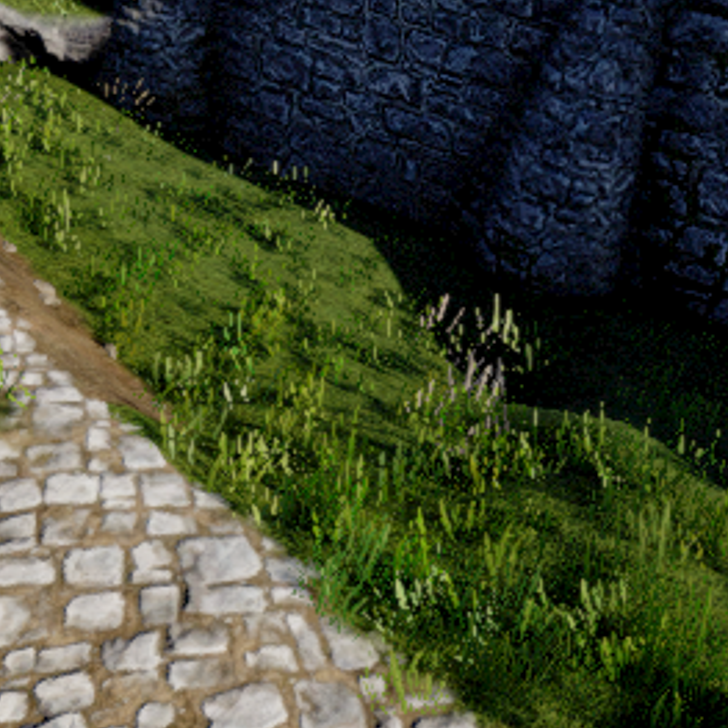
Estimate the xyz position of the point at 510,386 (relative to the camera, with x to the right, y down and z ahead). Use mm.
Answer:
(1925, 211, 11710)

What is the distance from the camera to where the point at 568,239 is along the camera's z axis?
13442mm

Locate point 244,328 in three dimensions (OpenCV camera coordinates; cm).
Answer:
(-133, -49, 1041)

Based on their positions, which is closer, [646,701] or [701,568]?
[646,701]

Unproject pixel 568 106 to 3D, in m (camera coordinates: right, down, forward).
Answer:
(3.14, -3.94, 12.87)

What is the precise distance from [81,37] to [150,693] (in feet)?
44.5

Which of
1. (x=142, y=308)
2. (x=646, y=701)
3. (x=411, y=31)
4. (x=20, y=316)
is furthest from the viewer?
(x=411, y=31)

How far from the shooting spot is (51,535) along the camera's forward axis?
6.21 metres

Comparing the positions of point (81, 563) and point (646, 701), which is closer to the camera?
point (646, 701)

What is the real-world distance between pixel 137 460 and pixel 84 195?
6.58 metres

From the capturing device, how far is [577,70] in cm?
1273

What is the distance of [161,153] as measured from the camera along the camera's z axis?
15174 mm

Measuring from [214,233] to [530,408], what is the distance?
5.24 m

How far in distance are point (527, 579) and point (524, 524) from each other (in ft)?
1.24

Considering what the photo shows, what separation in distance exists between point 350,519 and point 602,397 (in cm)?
528

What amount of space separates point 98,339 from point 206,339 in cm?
113

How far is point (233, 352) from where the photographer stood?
947 centimetres

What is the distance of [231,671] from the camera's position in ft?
18.5

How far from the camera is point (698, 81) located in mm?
12748

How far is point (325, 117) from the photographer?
53.4 feet

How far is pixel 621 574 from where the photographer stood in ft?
21.6

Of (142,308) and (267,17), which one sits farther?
(267,17)

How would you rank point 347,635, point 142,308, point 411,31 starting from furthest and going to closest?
1. point 411,31
2. point 142,308
3. point 347,635
